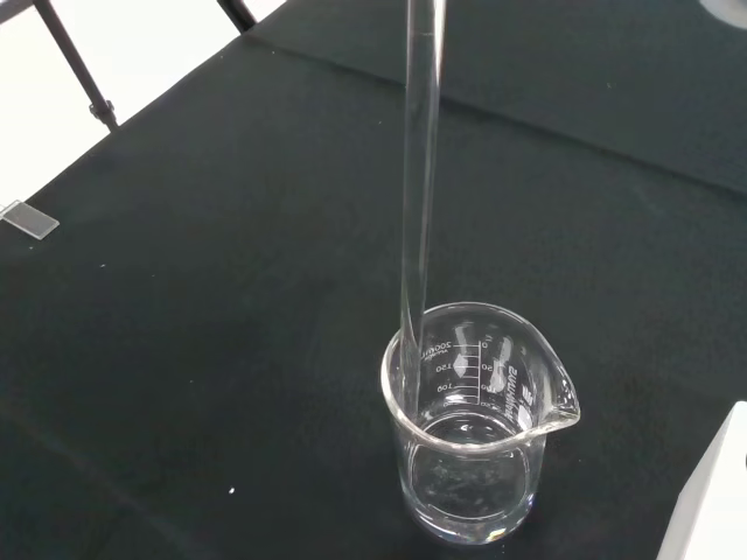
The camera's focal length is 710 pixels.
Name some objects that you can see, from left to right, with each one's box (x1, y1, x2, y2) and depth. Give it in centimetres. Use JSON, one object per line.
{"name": "clear glass beaker", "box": [382, 302, 580, 545], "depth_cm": 33.6}
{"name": "white box", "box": [657, 401, 747, 560], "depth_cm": 24.3}

